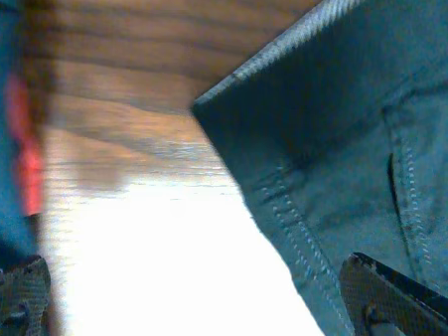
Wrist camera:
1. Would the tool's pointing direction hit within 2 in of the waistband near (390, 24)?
No.
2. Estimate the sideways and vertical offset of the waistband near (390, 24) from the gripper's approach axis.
3.2 in to the right, then 2.5 in up.
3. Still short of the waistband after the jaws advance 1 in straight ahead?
Yes.
